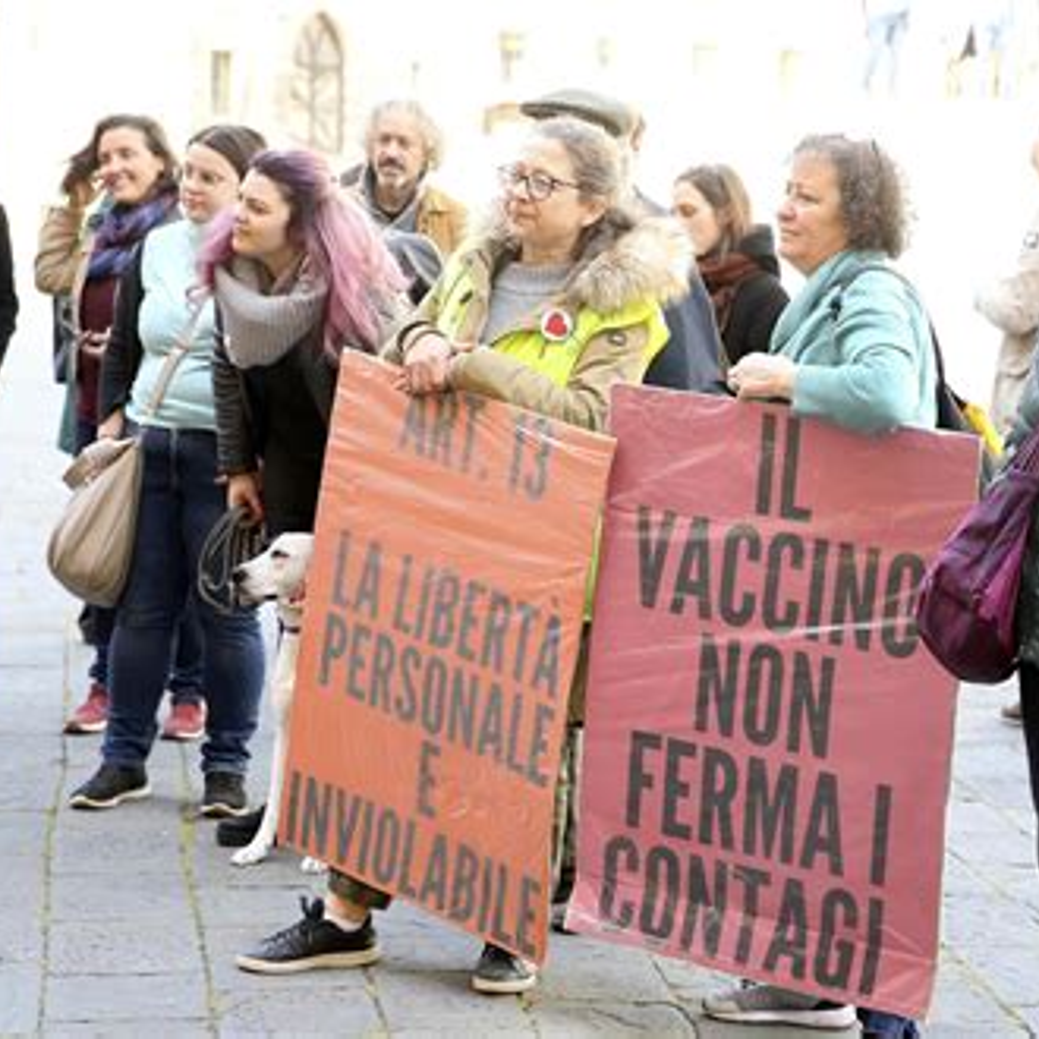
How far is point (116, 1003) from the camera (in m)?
5.645
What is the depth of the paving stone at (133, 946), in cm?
601.2
